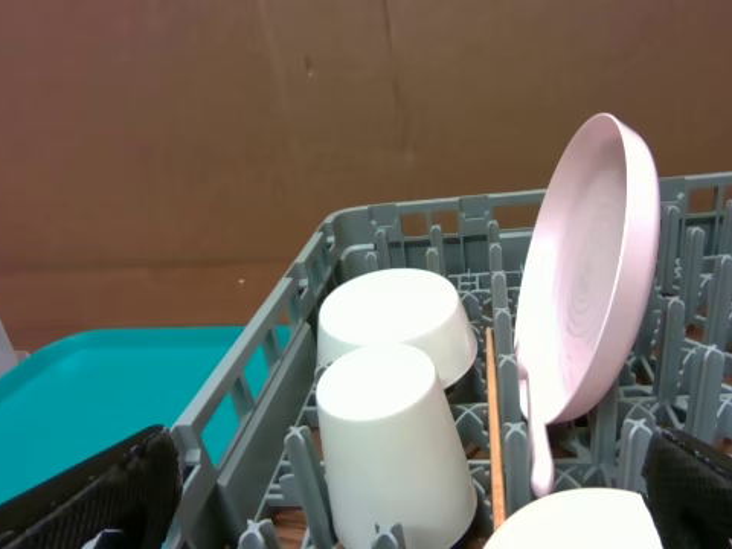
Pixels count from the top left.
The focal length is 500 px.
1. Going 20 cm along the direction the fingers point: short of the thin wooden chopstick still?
yes
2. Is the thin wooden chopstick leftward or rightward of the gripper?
right
